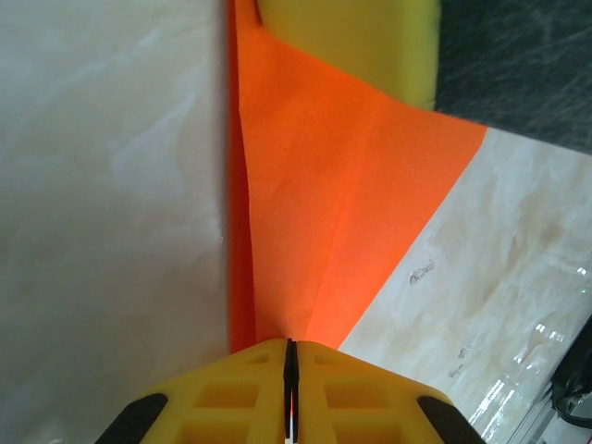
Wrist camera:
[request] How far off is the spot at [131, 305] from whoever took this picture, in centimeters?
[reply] around 7.6cm
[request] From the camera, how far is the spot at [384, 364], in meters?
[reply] around 0.139m
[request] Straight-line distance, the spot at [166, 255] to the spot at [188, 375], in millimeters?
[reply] around 25mm
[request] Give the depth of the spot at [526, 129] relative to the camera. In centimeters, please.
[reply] around 5.3cm
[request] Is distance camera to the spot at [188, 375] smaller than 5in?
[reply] yes
